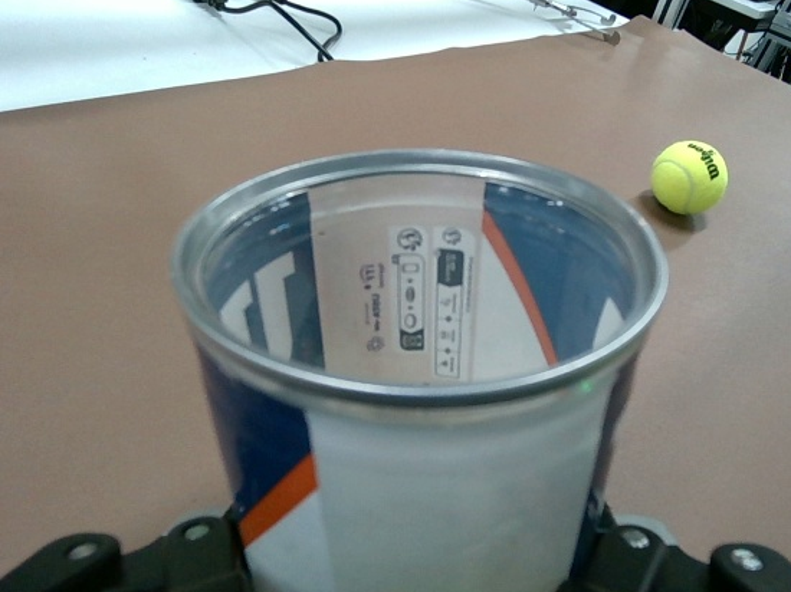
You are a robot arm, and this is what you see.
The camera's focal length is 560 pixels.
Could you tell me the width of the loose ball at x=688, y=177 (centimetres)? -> Around 6.7 cm across.
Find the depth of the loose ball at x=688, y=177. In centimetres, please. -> It's about 49.4 cm away.
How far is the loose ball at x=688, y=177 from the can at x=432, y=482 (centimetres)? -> Best guess: 47.4 cm.
